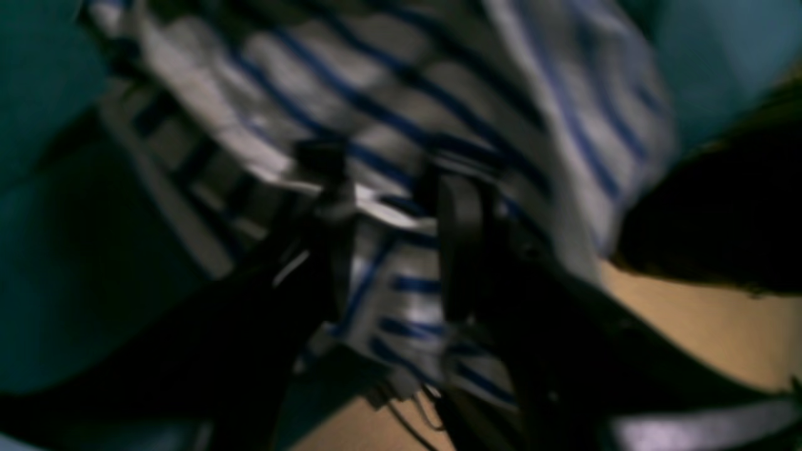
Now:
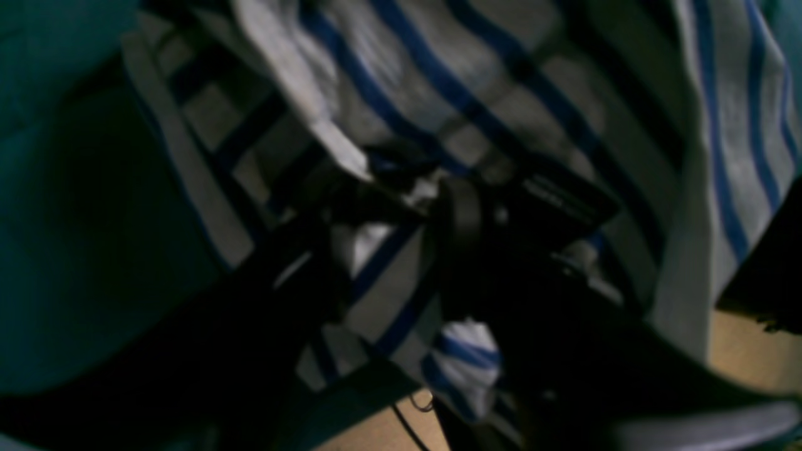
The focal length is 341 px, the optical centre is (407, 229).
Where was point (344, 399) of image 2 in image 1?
[322, 384]
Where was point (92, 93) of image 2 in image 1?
[76, 146]
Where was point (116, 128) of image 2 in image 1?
[99, 172]
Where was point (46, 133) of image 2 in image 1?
[40, 183]
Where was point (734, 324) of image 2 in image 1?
[730, 299]
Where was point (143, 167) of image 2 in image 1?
[123, 201]
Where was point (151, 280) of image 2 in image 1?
[139, 296]
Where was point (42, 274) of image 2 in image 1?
[44, 303]
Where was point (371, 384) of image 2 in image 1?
[344, 367]
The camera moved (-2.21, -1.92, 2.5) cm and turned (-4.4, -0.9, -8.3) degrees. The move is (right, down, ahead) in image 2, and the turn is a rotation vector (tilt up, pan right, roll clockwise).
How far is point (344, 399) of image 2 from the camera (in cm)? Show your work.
Match in image 1: (322, 384)
Lens distortion: small
Corrected for the turn = (322, 384) rotated by (4.4, 0.9, 8.3) degrees = (311, 340)
Parallax in y = 340 - 399 = -59 px
Pixels from centre = 340 - 229 = 111 px
Depth = (focal length * move down - pixels from centre * move ahead) / parallax = (341 * (-1.92) - 111 * 2.5) / (-59) = (-654.72 - 277.5) / (-59) = -932.22 / (-59) = 15.8 cm
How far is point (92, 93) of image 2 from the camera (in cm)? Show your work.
Match in image 1: (76, 146)
Lens distortion: small
Corrected for the turn = (76, 146) rotated by (4.4, 0.9, 8.3) degrees = (95, 72)
Parallax in y = 72 - 93 = -21 px
Pixels from centre = 72 - 229 = -157 px
Depth = (focal length * move down - pixels from centre * move ahead) / parallax = (341 * (-1.92) - (-157) * 2.5) / (-21) = (-654.72 - (-392.5)) / (-21) = -262.22 / (-21) = 12.5 cm
